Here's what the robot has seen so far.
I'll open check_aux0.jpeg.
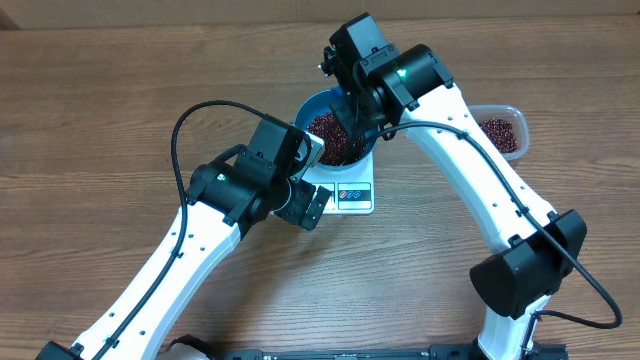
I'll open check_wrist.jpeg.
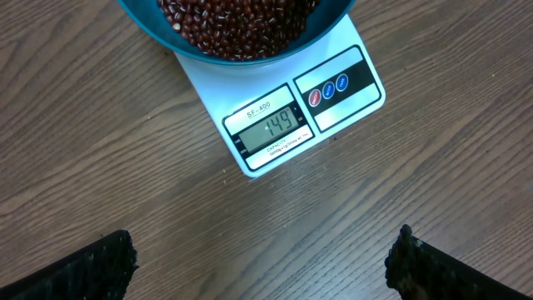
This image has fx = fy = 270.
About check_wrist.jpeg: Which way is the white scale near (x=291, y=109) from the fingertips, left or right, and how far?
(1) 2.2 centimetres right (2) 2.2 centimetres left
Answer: (1)
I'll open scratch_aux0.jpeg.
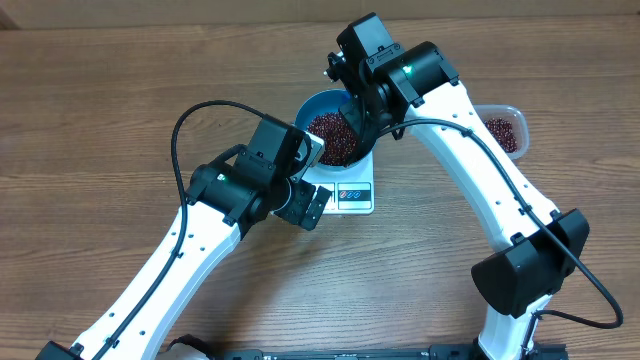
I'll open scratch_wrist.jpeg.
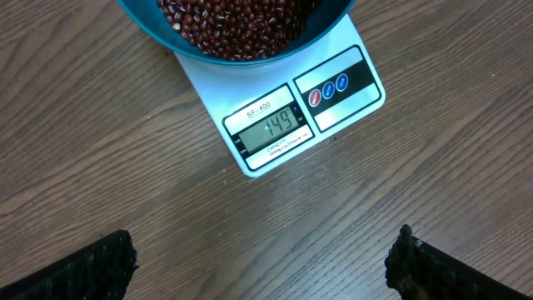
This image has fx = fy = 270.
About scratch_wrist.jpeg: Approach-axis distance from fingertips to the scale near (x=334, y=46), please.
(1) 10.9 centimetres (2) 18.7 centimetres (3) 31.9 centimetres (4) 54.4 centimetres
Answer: (2)
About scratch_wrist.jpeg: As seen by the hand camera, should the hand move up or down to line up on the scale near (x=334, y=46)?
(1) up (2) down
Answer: (1)
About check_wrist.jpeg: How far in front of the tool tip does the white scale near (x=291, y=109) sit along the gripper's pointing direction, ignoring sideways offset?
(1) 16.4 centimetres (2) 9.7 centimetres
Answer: (1)
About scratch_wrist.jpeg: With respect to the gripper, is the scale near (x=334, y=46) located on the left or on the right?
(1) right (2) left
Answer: (1)
